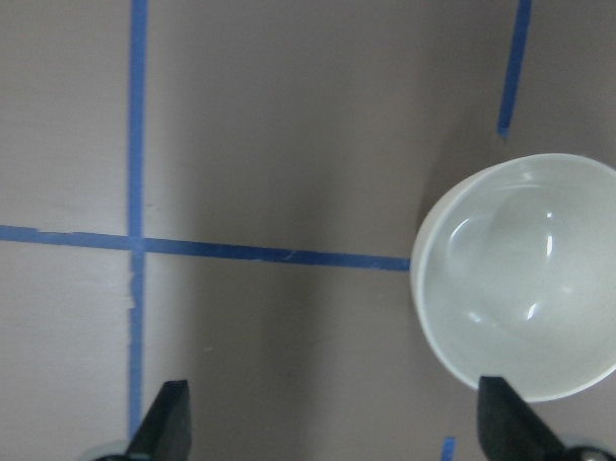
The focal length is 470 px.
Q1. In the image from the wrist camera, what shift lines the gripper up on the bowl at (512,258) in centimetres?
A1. right by 15.8cm, up by 0.3cm

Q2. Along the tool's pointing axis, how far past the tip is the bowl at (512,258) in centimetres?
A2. about 21.4cm

